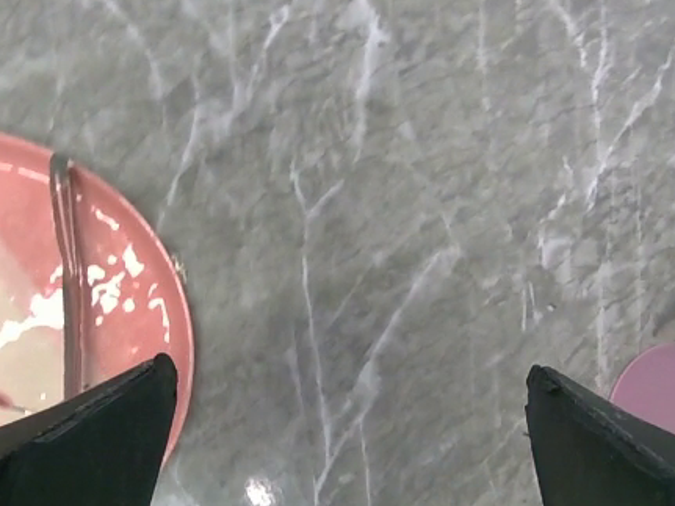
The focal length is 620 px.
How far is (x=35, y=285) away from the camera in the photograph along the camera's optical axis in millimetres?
296

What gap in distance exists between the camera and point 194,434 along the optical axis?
31.3 centimetres

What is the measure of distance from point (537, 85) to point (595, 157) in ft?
0.190

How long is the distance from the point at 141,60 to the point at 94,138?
0.155 ft

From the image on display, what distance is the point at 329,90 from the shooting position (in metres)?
0.346

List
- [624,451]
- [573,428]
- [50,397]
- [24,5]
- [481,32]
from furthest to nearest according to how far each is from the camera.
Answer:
[481,32]
[24,5]
[50,397]
[573,428]
[624,451]

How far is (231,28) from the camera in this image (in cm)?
33.8

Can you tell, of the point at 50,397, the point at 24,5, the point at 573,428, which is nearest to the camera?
the point at 573,428

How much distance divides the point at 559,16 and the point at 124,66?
10.17 inches

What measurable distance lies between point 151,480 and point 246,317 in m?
0.192

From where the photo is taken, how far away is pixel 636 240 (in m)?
0.382

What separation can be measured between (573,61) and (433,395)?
22.4cm

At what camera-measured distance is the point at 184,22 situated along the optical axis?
333 millimetres

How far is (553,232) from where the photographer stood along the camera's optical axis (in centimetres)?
36.9

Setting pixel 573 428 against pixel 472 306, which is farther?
pixel 472 306

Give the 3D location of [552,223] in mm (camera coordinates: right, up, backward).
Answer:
(131, 18, -369)

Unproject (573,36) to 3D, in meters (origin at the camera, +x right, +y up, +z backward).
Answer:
(0.148, 0.135, -0.385)

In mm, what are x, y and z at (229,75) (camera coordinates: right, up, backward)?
(-56, 93, -335)

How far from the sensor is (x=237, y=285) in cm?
32.5

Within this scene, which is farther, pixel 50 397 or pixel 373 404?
pixel 373 404

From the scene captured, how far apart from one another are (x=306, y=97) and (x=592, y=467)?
0.914ft

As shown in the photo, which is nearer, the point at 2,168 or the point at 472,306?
the point at 2,168

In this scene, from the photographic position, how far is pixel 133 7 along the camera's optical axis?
1.076 feet
